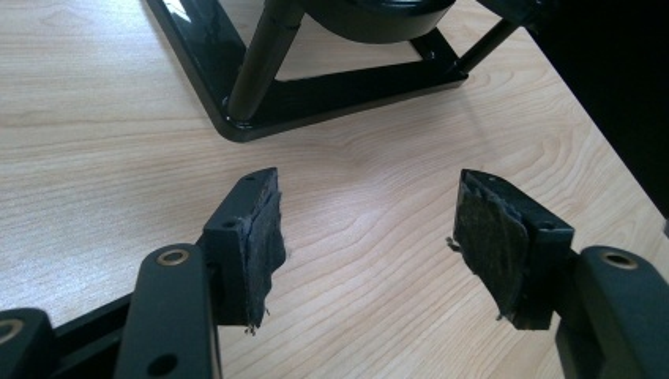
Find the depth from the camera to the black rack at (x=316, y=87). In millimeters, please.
227

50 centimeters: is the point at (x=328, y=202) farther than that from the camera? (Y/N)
N

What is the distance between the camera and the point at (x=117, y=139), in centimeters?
15.9

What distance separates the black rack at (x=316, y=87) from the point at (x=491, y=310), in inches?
7.5

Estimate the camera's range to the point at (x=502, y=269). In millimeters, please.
81

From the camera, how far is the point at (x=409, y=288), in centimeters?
20.5

